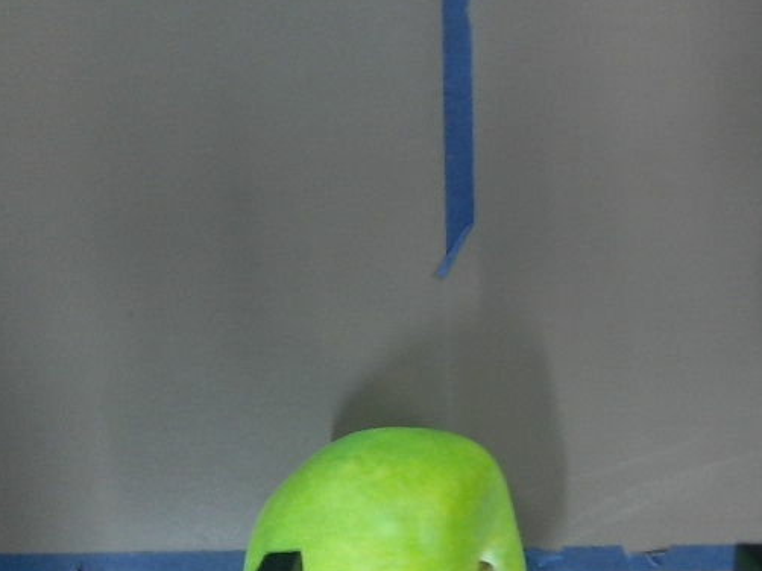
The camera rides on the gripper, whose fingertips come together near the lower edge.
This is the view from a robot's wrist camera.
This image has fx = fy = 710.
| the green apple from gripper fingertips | 0.037 meters. |
